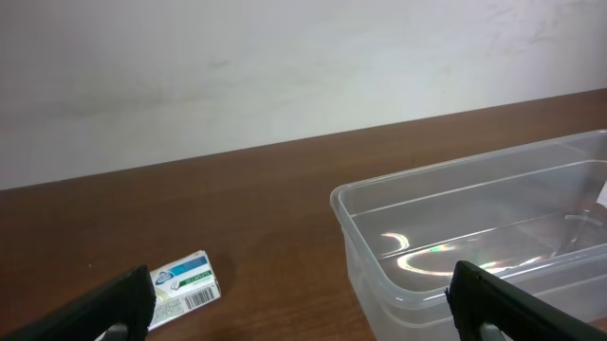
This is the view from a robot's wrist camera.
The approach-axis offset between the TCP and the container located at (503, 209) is 21 centimetres.
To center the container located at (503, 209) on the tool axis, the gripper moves 22 centimetres right and 11 centimetres down.
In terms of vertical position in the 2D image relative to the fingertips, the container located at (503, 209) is further up.
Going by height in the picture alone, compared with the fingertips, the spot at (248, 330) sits lower.
